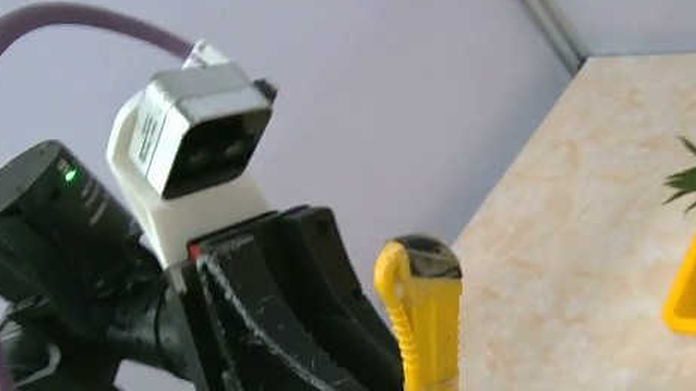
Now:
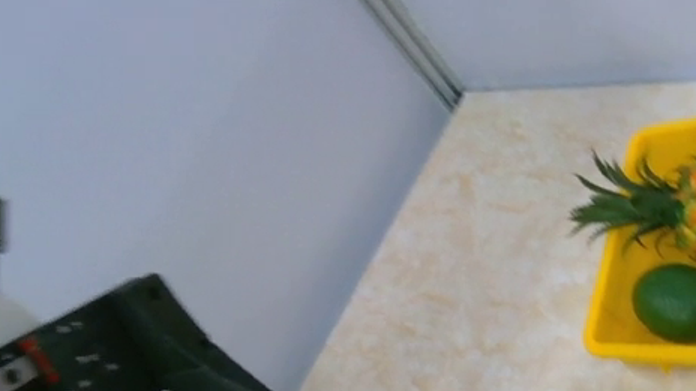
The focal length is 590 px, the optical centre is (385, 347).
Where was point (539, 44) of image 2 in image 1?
[672, 2]
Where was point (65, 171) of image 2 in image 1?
hidden
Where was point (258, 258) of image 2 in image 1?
[356, 209]
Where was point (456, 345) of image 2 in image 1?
[537, 312]
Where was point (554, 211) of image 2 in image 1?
[661, 183]
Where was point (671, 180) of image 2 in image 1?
out of view
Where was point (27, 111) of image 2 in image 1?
[159, 49]
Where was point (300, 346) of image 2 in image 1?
hidden
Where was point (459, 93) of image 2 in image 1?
[583, 59]
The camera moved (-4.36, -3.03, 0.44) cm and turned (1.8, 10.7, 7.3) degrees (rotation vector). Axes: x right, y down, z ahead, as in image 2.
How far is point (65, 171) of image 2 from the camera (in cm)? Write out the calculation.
Match in image 1: hidden, so can't triangulate
Estimated depth ≈ 63.9 cm
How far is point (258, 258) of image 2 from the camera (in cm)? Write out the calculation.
Match in image 1: (356, 209)
Lens distortion: small
Without the rotation = (356, 209) rotated by (-1.8, -10.7, -7.3) degrees = (227, 237)
Disparity in x = 227 - 258 = -31 px
Pixels from centre = 227 - 385 = -158 px
Depth = (focal length * move right - pixels from centre * move ahead) / disparity = (590 * (-4.36) - (-158) * 0.44) / (-31) = (-2572.4 - (-69.52)) / (-31) = -2502.88 / (-31) = 80.7 cm
